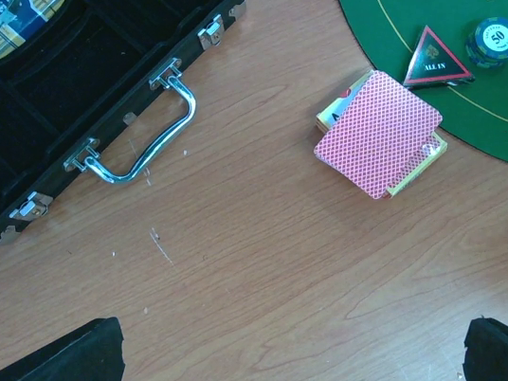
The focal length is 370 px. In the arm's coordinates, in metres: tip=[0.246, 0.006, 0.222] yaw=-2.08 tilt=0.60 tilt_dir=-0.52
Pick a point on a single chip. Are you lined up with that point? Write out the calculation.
Single chip: at (493, 41)
Spot straight below the gripper: (291, 294)
Offset right in the picture ≈ 0.176 m
Offset up in the picture ≈ 0.218 m
Picture right, in the arm's axes = (cos(yaw), sin(yaw)) = (cos(-2.08), sin(-2.08)) = (-0.487, -0.873)
Picture up, in the arm's axes = (-sin(yaw), cos(yaw)) = (0.873, -0.487)
Move = offset right × picture right + offset up × picture up = 0.176 × (-0.487, -0.873) + 0.218 × (0.873, -0.487) = (0.105, -0.260) m
Target = tip + move = (0.246, 0.006) + (0.105, -0.260) = (0.351, -0.254) m
Length of the move = √(0.105² + (-0.260)²) = 0.280 m
Lined up (within 0.02 m)? 0.280 ≥ 0.02, so no
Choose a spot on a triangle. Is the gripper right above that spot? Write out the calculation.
Triangle: at (436, 59)
Spot straight below the gripper: (291, 294)
Offset right in the picture ≈ 0.128 m
Offset up in the picture ≈ 0.204 m
Picture right, in the arm's axes = (cos(yaw), sin(yaw)) = (cos(-2.08), sin(-2.08)) = (-0.487, -0.873)
Picture up, in the arm's axes = (-sin(yaw), cos(yaw)) = (0.873, -0.487)
Move = offset right × picture right + offset up × picture up = 0.128 × (-0.487, -0.873) + 0.204 × (0.873, -0.487) = (0.116, -0.211) m
Target = tip + move = (0.246, 0.006) + (0.116, -0.211) = (0.362, -0.205) m
Length of the move = √(0.116² + (-0.211)²) = 0.241 m
Lined up (within 0.02 m)? 0.241 ≥ 0.02, so no
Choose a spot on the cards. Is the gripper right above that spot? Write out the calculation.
Cards: at (378, 134)
Spot straight below the gripper: (291, 294)
Offset right in the picture ≈ 0.068 m
Offset up in the picture ≈ 0.125 m
Picture right, in the arm's axes = (cos(yaw), sin(yaw)) = (cos(-2.08), sin(-2.08)) = (-0.487, -0.873)
Picture up, in the arm's axes = (-sin(yaw), cos(yaw)) = (0.873, -0.487)
Move = offset right × picture right + offset up × picture up = 0.068 × (-0.487, -0.873) + 0.125 × (0.873, -0.487) = (0.076, -0.120) m
Target = tip + move = (0.246, 0.006) + (0.076, -0.120) = (0.322, -0.114) m
Length of the move = √(0.076² + (-0.120)²) = 0.142 m
Lined up (within 0.02 m)? 0.142 ≥ 0.02, so no
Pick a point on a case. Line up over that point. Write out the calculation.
Case: at (86, 64)
Spot straight below the gripper: (291, 294)
Offset right in the picture ≈ -0.180 m
Offset up in the picture ≈ 0.197 m
Picture right, in the arm's axes = (cos(yaw), sin(yaw)) = (cos(-2.08), sin(-2.08)) = (-0.487, -0.873)
Picture up, in the arm's axes = (-sin(yaw), cos(yaw)) = (0.873, -0.487)
Move = offset right × picture right + offset up × picture up = -0.180 × (-0.487, -0.873) + 0.197 × (0.873, -0.487) = (0.260, 0.061) m
Target = tip + move = (0.246, 0.006) + (0.260, 0.061) = (0.506, 0.067) m
Length of the move = √(0.260² + 0.061²) = 0.267 m
Lined up before the move (within 0.02 m)? 0.267 ≥ 0.02, so no
